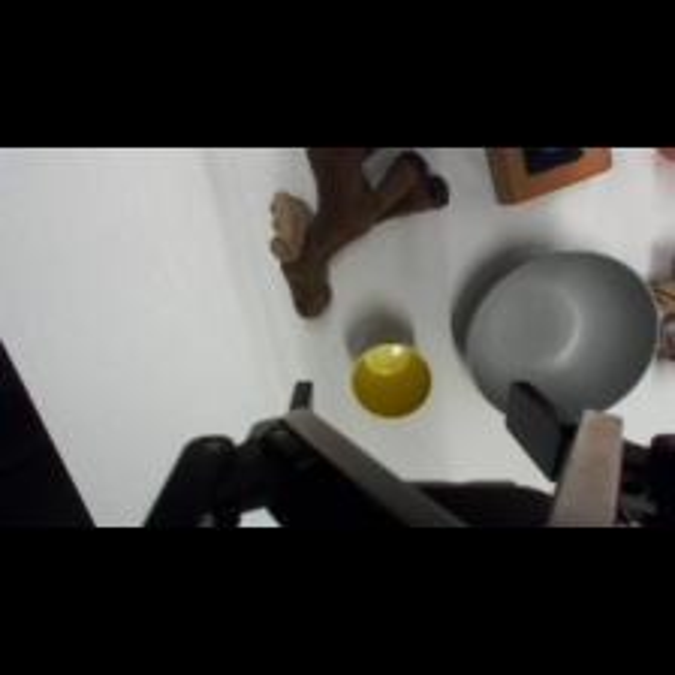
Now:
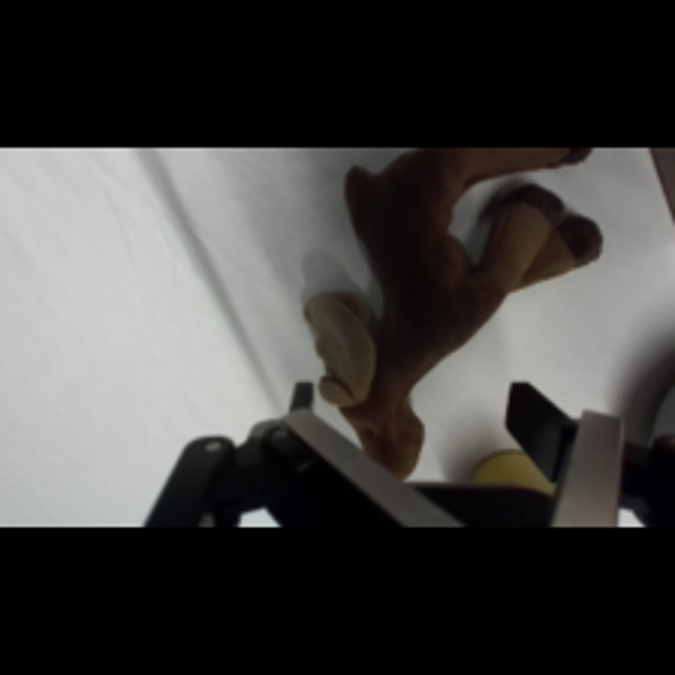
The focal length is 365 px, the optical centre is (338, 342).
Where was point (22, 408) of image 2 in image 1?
[62, 248]
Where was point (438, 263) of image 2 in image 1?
[347, 180]
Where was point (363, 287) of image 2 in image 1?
[309, 200]
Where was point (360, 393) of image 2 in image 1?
[294, 253]
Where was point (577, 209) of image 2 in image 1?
[436, 171]
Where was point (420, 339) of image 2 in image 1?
[332, 223]
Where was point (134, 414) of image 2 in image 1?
[142, 265]
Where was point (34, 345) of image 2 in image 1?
[82, 202]
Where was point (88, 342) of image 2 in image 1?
[122, 206]
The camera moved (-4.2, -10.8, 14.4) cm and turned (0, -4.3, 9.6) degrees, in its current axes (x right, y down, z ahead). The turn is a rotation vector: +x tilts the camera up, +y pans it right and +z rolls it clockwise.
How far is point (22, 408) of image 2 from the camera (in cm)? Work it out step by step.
Match in image 1: (62, 248)
Lens distortion: small
With the camera's turn undone = (62, 248) rotated by (0, 4.3, -9.6) degrees = (92, 296)
Shift in y = 296 - 408 = -112 px
Pixels from centre = 296 - 342 = -46 px
Depth = (focal length * move down - pixels from centre * move ahead) / shift = (365 * (-10.8) - (-46) * 14.4) / (-112) = (-3942 - (-662.4)) / (-112) = -3279.6 / (-112) = 29.3 cm
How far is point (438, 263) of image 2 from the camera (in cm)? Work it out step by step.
Match in image 1: (347, 180)
Lens distortion: small
With the camera's turn undone = (347, 180) rotated by (0, 4.3, -9.6) degrees = (347, 178)
Shift in x = 347 - 438 = -91 px
Pixels from centre = 347 - 338 = 9 px
Depth = (focal length * move right - pixels from centre * move ahead) / shift = (365 * (-4.2) - 9 * 14.4) / (-91) = (-1533 - 129.6) / (-91) = -1662.6 / (-91) = 18.3 cm
